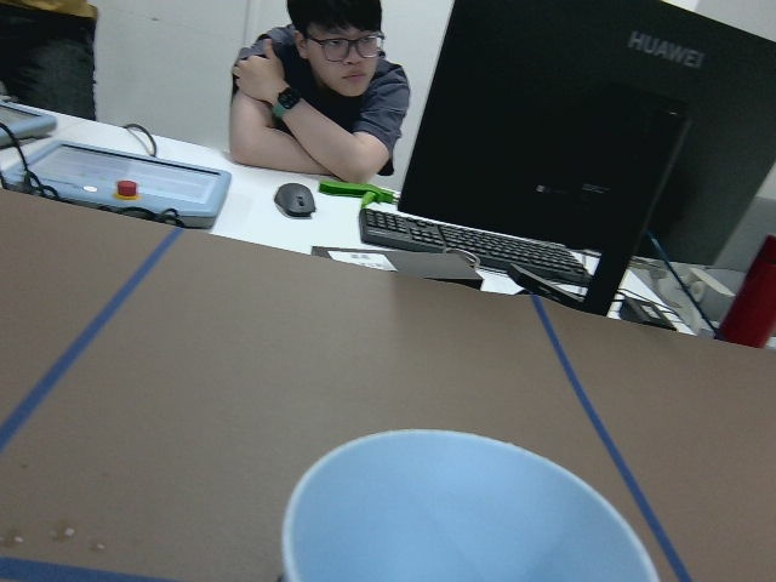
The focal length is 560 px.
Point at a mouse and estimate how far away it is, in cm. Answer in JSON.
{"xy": [295, 200], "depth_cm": 98.5}
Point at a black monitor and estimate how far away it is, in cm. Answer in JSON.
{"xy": [575, 109], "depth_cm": 70.6}
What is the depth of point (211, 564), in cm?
26.5
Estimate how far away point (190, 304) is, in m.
0.465
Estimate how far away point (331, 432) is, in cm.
37.0
